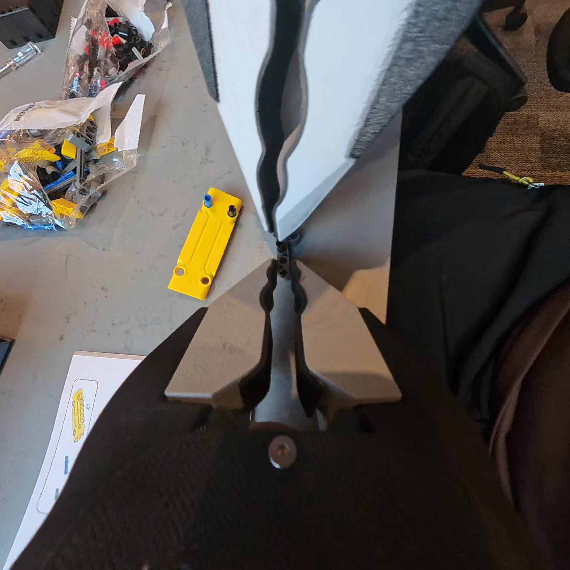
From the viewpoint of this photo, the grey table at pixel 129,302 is 0.166 meters away.
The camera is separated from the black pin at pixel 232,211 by 0.154 meters.
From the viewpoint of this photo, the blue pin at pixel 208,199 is 0.154 meters away.
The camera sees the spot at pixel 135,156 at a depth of 0.186 meters.
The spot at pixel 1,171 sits 0.178 meters from the camera.
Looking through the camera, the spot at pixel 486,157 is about 0.854 meters away.
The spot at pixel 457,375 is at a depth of 0.215 meters.
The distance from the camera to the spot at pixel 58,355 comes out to 0.163 meters.
